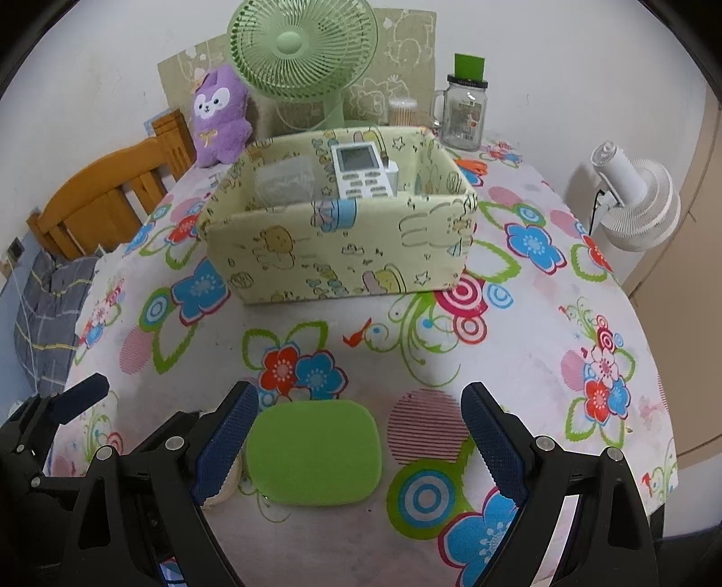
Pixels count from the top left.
[request] The surface at (316, 505) is how far from the camera?
A: 0.052 m B: 0.144 m C: 0.032 m D: 0.087 m
[reply] B: 0.144 m
[request] Can you tell if the purple plush located at (219, 114) is more than 0.8 m away from the camera?
A: Yes B: No
[reply] B: No
[request] Does the yellow patterned box located at (339, 252) fall at a range of less than 0.08 m from the camera?
A: Yes B: No
[reply] B: No
[request] How far apart are the flat green case located at (314, 454) and the swab pot located at (403, 110) in real space, point to point?
A: 0.541 m B: 0.354 m C: 0.231 m D: 0.151 m
[reply] A: 0.541 m
[request] I want the depth gap: how far behind the white remote located at (361, 171) is the swab pot located at (403, 110)?
A: 0.194 m B: 0.302 m C: 0.470 m
[reply] A: 0.194 m
[request] Tell me the distance from the viewpoint to the flat green case located at (314, 454).
A: 0.162 m B: 0.092 m
[reply] A: 0.162 m
[request] Which of the surface at (511, 180) and the surface at (345, 212) is at the front, depth-wise?
A: the surface at (511, 180) B: the surface at (345, 212)
[reply] B: the surface at (345, 212)
